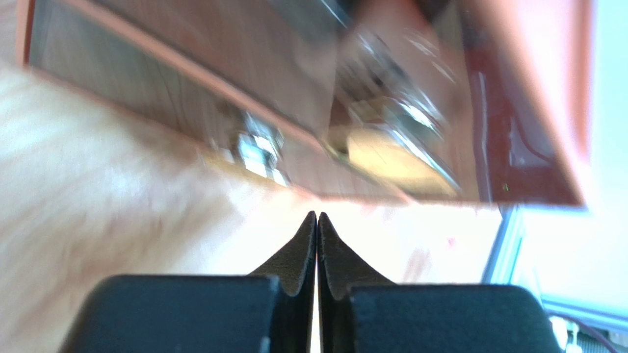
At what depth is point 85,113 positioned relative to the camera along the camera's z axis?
0.130m

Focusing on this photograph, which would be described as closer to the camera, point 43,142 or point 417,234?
point 43,142

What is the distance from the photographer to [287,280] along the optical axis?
0.074 m

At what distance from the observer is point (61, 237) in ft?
0.407

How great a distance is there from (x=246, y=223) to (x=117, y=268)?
0.217 feet

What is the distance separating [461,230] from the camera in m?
0.398

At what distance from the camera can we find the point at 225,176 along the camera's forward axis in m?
0.174

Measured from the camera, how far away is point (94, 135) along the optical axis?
132mm

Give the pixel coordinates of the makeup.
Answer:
[383, 151]

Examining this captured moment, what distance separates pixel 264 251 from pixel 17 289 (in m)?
0.109

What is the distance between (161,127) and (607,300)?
2.656ft

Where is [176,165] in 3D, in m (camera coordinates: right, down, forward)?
(-0.070, -0.007, 0.156)

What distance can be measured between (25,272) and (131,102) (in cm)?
7.4

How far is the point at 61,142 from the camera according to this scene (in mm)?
124

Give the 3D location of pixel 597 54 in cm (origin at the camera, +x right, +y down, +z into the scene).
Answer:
(33.2, -14.9, 37.4)

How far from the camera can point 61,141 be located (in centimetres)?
12.4

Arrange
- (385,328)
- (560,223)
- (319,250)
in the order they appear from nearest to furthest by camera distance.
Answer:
(385,328), (319,250), (560,223)

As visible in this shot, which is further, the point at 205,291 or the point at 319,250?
the point at 319,250
